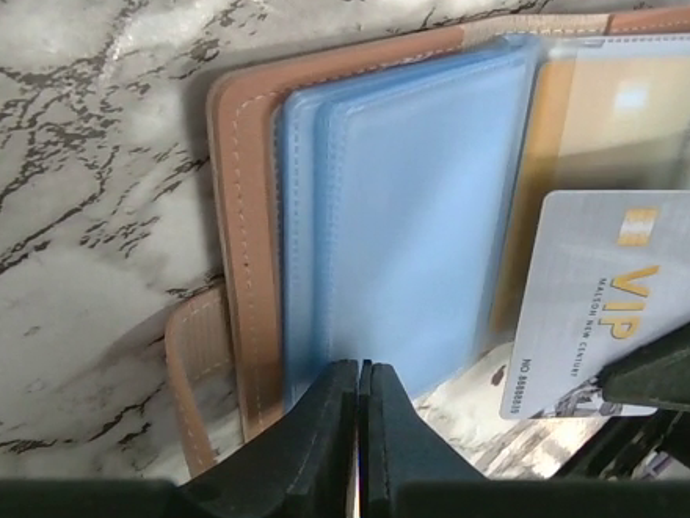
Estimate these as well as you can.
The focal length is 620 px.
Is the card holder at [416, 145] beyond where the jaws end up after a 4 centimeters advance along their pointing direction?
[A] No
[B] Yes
A
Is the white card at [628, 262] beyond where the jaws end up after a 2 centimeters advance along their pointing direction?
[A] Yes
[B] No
A
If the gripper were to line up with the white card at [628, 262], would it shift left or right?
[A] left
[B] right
B
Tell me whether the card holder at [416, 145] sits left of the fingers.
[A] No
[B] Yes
A
